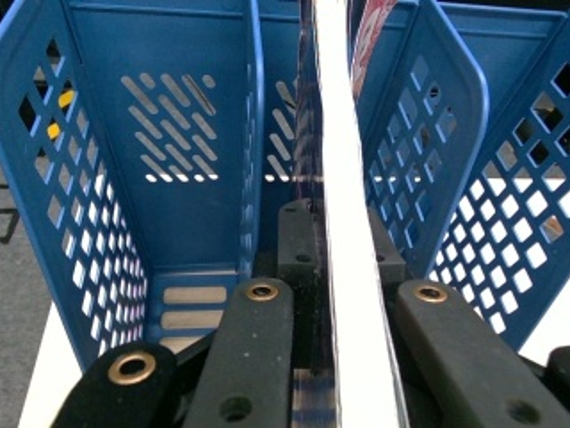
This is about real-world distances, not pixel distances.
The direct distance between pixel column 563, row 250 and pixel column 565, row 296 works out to 0.275 metres.
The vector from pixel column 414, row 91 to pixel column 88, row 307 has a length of 0.200 metres.
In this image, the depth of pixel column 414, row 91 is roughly 0.192 metres.
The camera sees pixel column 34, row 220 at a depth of 0.144 metres.
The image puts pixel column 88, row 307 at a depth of 0.202 metres.
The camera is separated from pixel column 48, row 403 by 0.303 metres.
